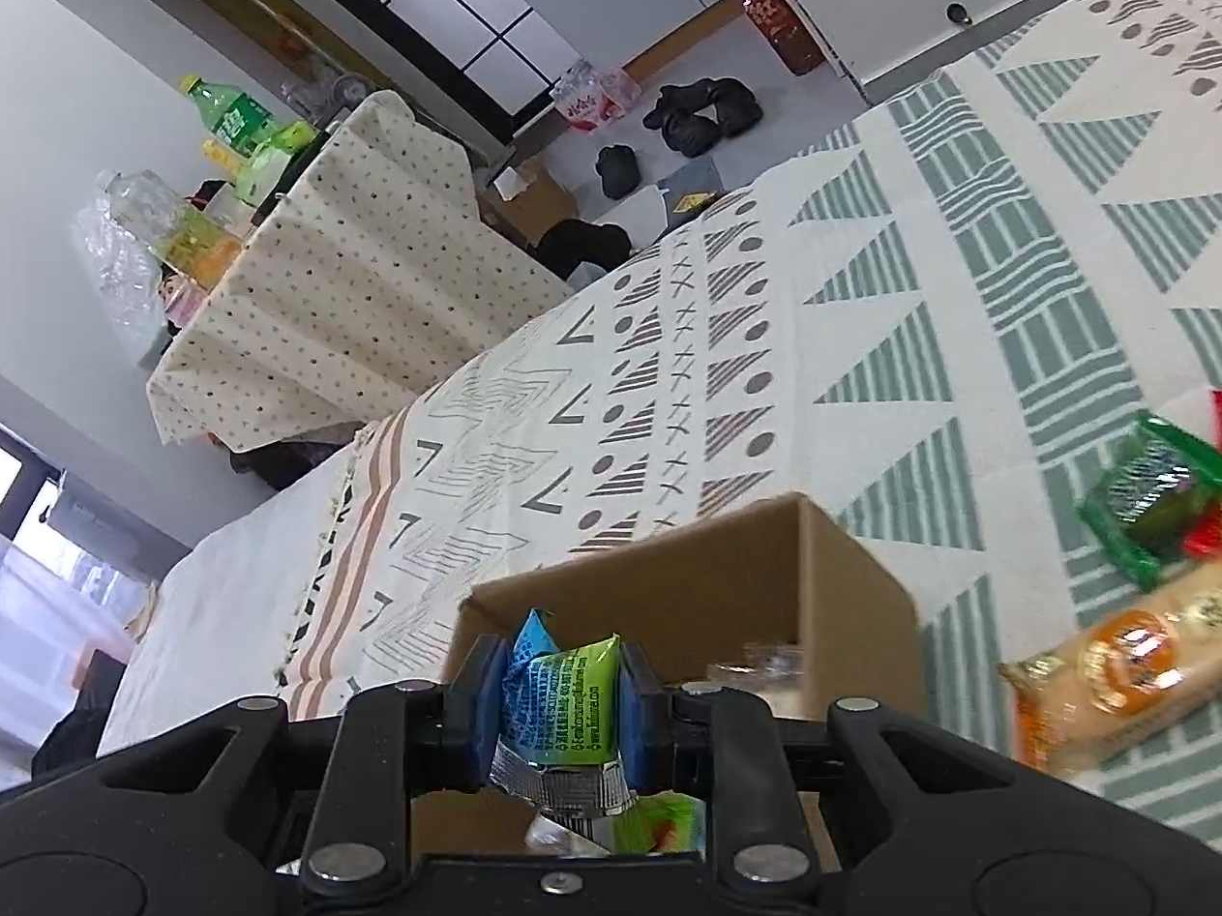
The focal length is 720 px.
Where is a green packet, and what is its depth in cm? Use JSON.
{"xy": [559, 700], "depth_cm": 12.4}
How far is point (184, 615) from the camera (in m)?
1.013
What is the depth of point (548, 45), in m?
2.676
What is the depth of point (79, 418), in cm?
139.3
